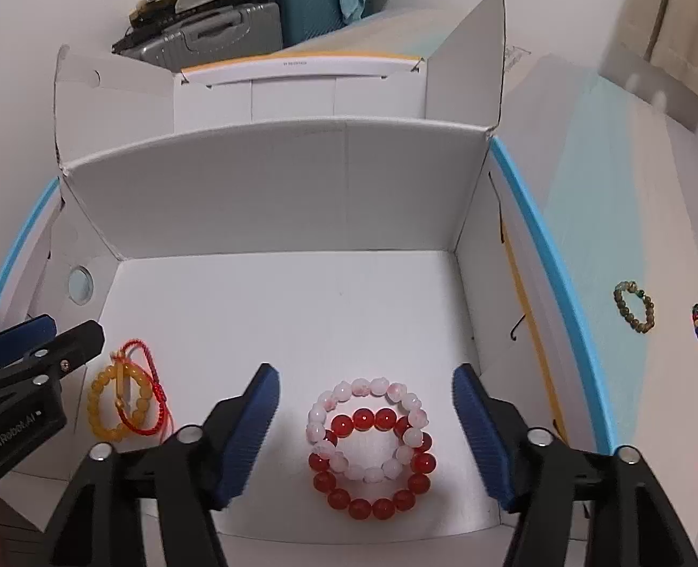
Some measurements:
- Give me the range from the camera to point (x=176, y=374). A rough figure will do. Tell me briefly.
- Point (x=176, y=374) is at a depth of 22 cm.
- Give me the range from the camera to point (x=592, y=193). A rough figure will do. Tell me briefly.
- Point (x=592, y=193) is at a depth of 35 cm.
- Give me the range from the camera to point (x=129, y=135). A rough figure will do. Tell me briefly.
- Point (x=129, y=135) is at a depth of 28 cm.
